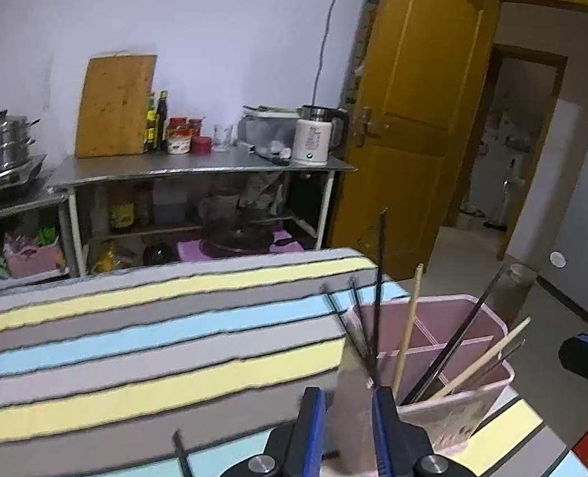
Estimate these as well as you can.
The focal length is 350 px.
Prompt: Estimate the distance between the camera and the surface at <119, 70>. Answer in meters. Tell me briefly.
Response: It's about 1.21 metres away.

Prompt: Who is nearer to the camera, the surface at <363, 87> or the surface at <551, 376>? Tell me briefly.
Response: The surface at <551, 376> is nearer.

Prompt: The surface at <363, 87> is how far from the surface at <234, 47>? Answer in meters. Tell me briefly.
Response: It comes to 0.62 metres.

